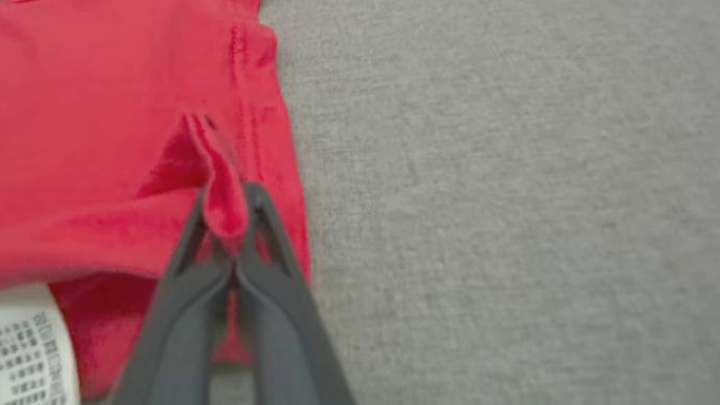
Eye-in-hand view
* **depth of the label at (x=15, y=358):** 10 cm
* **estimated 3D distance, the label at (x=15, y=358) to the spot at pixel (x=467, y=128):** 14 cm
* **dist the spot at pixel (x=55, y=167) to the spot at pixel (x=405, y=133):** 12 cm
